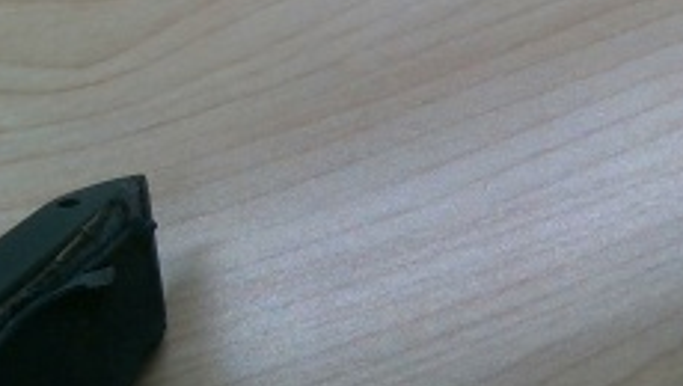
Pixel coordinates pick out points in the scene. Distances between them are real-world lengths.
d(pixel [215, 158], pixel [642, 31]):
8 centimeters
straight-line distance pixel [432, 135] to pixel [328, 185]:
2 centimeters
pixel [144, 212]–pixel [390, 239] distance:
4 centimeters
pixel [642, 28] z-depth:
11 centimeters
distance from camera to pixel [215, 158]:
11 centimeters
which farther pixel [144, 212] or pixel [642, 31]:
pixel [642, 31]
